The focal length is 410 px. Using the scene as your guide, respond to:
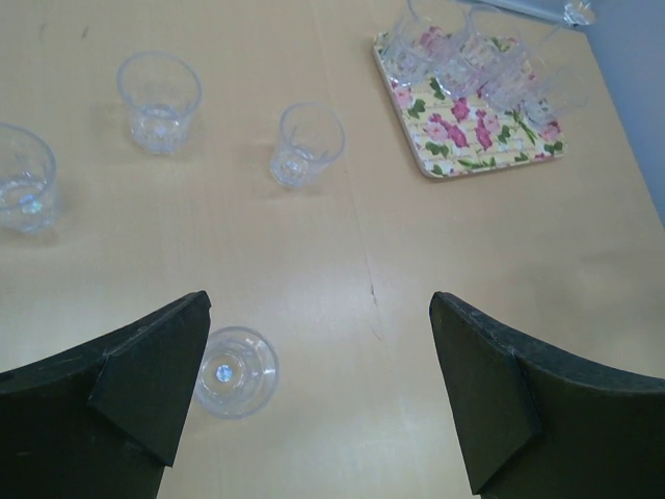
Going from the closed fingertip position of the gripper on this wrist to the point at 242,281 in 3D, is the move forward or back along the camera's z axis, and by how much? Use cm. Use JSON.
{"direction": "forward", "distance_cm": 22.9}

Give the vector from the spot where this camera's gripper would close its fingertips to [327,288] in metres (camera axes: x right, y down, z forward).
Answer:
(-0.002, 0.017, 0.261)

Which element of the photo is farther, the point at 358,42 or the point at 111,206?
the point at 358,42

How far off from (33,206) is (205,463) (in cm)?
25.0

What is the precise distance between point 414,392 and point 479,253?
197 mm

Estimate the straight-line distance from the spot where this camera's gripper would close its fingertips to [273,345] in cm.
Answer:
24.0

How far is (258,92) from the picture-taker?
0.45 m

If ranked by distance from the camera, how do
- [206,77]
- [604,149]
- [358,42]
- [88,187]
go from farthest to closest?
[604,149] > [358,42] > [206,77] > [88,187]

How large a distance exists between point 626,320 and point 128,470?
679mm

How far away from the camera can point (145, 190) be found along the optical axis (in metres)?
0.37

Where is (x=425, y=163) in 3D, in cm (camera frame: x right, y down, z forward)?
(11.3, -11.5, 51.1)

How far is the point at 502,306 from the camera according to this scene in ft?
1.63

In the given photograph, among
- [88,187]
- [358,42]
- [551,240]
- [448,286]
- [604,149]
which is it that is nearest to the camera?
[88,187]

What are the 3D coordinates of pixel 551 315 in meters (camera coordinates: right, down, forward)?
(0.281, 0.078, 0.526)

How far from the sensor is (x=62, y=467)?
7.2 centimetres

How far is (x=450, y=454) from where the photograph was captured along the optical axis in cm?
41.1

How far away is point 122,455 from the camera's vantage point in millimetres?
91

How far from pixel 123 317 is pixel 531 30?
30.87 inches

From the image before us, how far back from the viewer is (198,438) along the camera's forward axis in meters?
0.33

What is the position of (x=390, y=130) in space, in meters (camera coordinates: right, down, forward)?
(0.068, -0.156, 0.508)

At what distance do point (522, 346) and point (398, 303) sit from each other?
0.35 meters

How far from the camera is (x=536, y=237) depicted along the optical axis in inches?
21.96

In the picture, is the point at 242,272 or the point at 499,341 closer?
the point at 499,341

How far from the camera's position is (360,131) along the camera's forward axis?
0.49 meters

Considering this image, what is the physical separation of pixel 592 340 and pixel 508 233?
0.19 m

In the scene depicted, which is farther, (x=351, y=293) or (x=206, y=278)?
(x=351, y=293)

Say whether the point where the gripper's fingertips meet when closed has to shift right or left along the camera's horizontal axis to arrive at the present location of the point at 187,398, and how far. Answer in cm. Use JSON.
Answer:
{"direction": "left", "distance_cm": 4.2}
